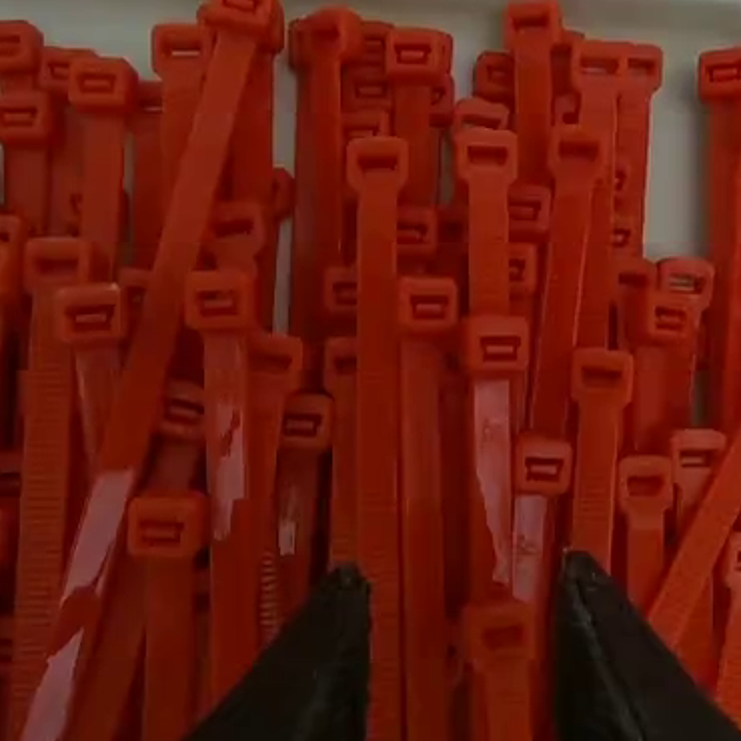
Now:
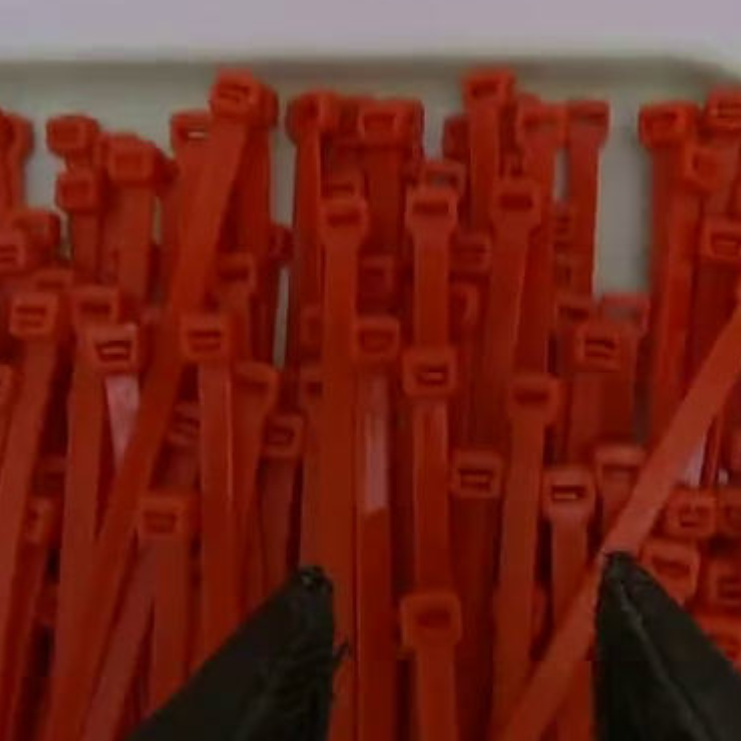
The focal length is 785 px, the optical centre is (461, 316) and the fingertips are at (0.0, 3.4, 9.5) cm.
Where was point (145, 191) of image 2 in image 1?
[114, 120]
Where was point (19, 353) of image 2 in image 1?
out of view
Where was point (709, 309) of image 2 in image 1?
out of view
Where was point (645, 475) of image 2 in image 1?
[728, 462]
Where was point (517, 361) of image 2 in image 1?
[581, 333]
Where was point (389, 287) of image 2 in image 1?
[432, 245]
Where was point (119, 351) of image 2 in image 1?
[97, 318]
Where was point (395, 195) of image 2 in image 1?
[429, 139]
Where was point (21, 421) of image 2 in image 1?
out of view
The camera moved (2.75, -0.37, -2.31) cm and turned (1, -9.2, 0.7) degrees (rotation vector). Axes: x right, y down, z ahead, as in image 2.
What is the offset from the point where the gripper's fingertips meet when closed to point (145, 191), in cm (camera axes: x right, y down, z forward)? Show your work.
In image 1: (114, 120)
Lens distortion: small
Without the rotation = (114, 120) rotated by (-1, 9.2, -0.7) degrees = (255, 148)
Shift in x = 255 − 145 = 110 px
Pixels from centre = 255 − 461 = -206 px
Depth = (focal length × move right − pixels from centre × move ahead) / shift = (785 × 2.75 − (-206) × (-2.31)) / 110 = (2158.75 − 475.86) / 110 = 1682.89 / 110 = 15.3 cm
Right of the camera = (x − centre x) × depth / focal length = (145 − 461) × 15.3 / 785 = -6.2 cm
Down from the camera = (y − centre y) × depth / focal length = (191 − 316) × 15.3 / 785 = -2.4 cm
Offset = (right, down, depth) − fingertips = (-6.2, -2.4, 15.3) − (0.0, 3.4, 9.5) = (-6.2, -5.8, 5.8) cm
Between the fingers? no
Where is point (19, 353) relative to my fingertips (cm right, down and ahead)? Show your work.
In image 1: out of view, so can't triangulate
Depth by eye ≈ 14.5 cm
Right of the camera = (x − centre x) × depth / focal length = (19 − 461) × 14.5 / 785 = -8.2 cm
Down from the camera = (y − centre y) × depth / focal length = (353 − 316) × 14.5 / 785 = 0.7 cm
Offset = (right, down, depth) − fingertips = (-8.2, 0.7, 14.5) − (0.0, 3.4, 9.5) = (-8.2, -2.7, 5.0) cm
Between the fingers? no
